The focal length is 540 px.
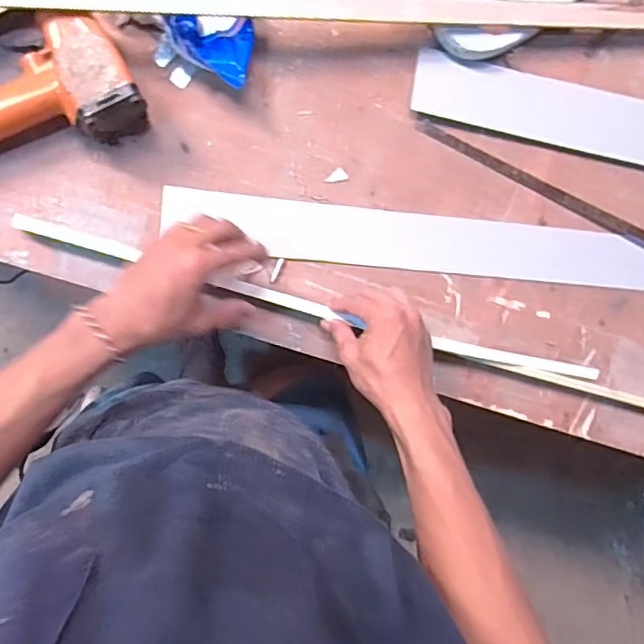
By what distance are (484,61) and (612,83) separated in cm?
14.7

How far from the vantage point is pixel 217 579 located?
246 millimetres

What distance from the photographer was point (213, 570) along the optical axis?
252 mm

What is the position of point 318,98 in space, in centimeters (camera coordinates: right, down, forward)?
(-0.6, -21.6, 53.0)

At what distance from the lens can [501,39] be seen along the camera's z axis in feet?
1.796

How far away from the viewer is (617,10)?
573mm

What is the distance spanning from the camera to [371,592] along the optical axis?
1.024ft

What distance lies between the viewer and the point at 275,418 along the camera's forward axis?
0.479m

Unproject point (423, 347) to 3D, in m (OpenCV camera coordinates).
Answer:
(0.082, 0.022, 0.468)

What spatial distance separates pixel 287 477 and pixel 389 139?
349 mm

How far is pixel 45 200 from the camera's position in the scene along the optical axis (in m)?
0.469

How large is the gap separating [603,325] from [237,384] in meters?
0.933

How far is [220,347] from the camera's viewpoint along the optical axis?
1346 millimetres

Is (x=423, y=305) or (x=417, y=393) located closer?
(x=417, y=393)

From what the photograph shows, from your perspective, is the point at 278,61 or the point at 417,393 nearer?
the point at 417,393

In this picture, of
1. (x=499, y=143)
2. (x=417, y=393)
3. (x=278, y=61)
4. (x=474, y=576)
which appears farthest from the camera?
(x=499, y=143)

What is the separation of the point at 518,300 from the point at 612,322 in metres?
0.108

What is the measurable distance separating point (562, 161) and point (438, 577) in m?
0.428

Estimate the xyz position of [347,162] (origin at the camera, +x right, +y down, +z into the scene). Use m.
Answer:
(0.022, -0.156, 0.539)

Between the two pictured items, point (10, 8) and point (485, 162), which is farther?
point (485, 162)

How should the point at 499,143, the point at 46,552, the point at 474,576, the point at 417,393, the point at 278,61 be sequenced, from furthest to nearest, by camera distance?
the point at 499,143, the point at 278,61, the point at 417,393, the point at 474,576, the point at 46,552

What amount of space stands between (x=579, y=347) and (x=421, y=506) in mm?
288

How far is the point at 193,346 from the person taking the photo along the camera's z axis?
130.8cm
